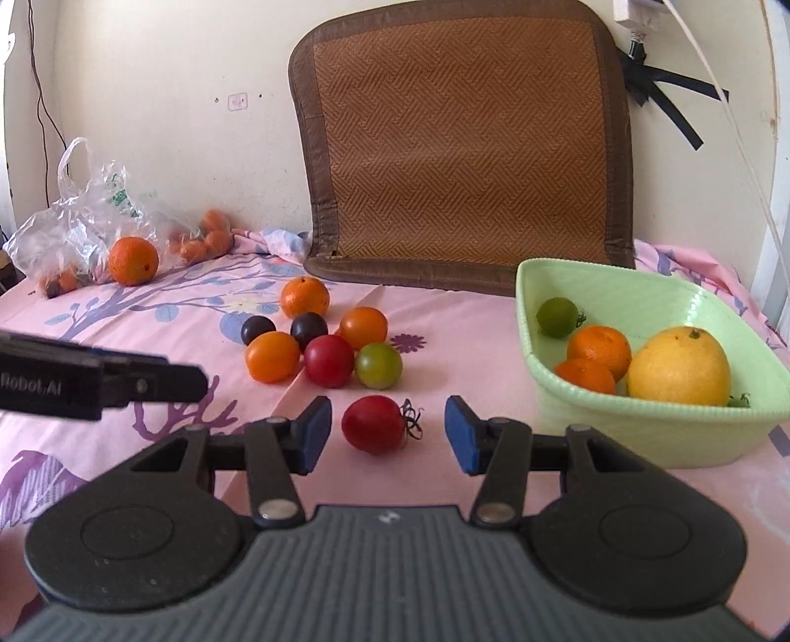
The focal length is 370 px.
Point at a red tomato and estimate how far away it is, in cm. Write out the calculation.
Pixel: (327, 355)
Opposite edges: (329, 335), (329, 387)
Size in pixels = 387 − 335 = 52 px
True size ≈ 3.1 cm
Depth = focal length × true size ÷ size in pixels = 370 × 3.1 ÷ 52 = 22.1 cm
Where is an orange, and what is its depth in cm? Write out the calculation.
Pixel: (302, 295)
Opposite edges: (279, 299), (329, 295)
Size in pixels = √((329 − 279)² + (299 − 295)²) = 50 px
True size ≈ 3.8 cm
Depth = focal length × true size ÷ size in pixels = 370 × 3.8 ÷ 50 = 28.1 cm
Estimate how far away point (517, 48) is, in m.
0.29
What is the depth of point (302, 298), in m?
0.27
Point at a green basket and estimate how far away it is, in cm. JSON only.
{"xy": [673, 435], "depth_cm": 11.6}
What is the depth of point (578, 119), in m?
0.31
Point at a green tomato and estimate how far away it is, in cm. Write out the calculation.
Pixel: (379, 364)
Opposite edges: (355, 366), (402, 366)
Size in pixels = 402 − 355 = 47 px
True size ≈ 2.6 cm
Depth = focal length × true size ÷ size in pixels = 370 × 2.6 ÷ 47 = 20.5 cm
